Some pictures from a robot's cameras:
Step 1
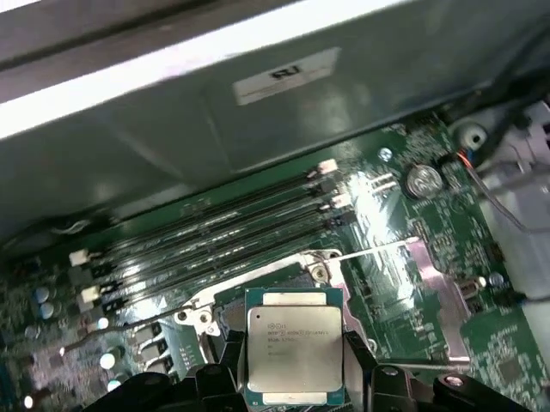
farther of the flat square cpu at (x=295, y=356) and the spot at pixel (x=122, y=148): The flat square cpu at (x=295, y=356)
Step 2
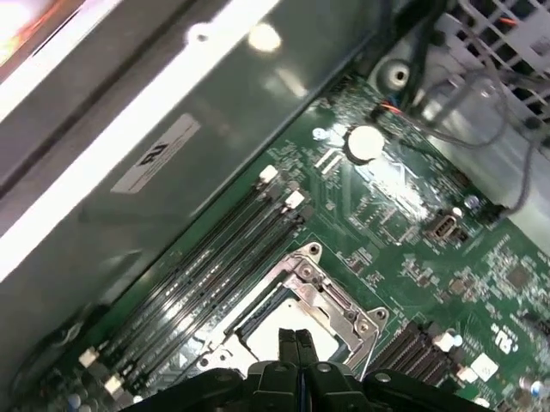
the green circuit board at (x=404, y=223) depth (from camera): 20 cm
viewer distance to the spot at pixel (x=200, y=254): 20 cm
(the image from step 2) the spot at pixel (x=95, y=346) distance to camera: 20 cm
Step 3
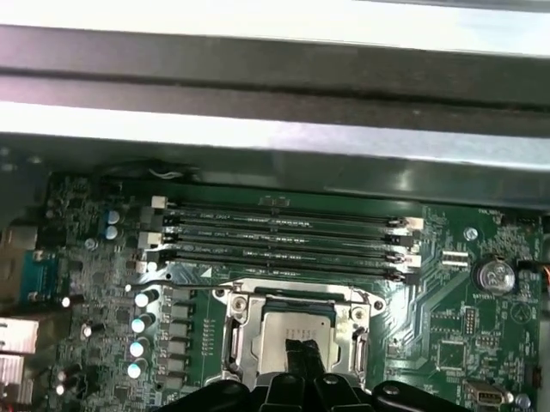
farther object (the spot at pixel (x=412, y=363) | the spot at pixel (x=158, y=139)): The spot at pixel (x=412, y=363)
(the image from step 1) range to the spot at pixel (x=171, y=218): 20 cm
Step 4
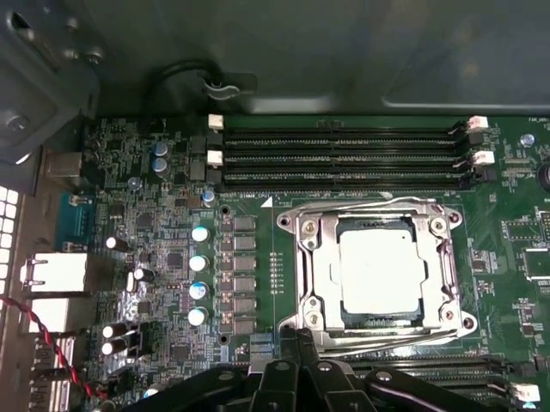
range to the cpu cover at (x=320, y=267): 17 cm
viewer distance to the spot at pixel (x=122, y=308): 17 cm
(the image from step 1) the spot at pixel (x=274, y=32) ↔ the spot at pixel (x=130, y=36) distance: 2 cm
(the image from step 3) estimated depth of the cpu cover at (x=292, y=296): 20 cm
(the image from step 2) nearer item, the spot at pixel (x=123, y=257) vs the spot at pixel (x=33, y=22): The spot at pixel (x=123, y=257)
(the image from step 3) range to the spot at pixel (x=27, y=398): 19 cm
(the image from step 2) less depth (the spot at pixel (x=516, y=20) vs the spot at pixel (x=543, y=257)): The spot at pixel (x=516, y=20)
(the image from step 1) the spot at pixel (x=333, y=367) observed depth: 14 cm
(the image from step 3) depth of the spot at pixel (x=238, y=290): 20 cm
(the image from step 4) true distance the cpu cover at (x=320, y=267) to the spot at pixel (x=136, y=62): 13 cm
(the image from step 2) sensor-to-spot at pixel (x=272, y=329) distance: 20 cm
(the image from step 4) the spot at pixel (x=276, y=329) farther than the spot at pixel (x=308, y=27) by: 3 cm
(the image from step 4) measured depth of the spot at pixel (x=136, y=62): 15 cm
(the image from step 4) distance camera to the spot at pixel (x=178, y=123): 20 cm
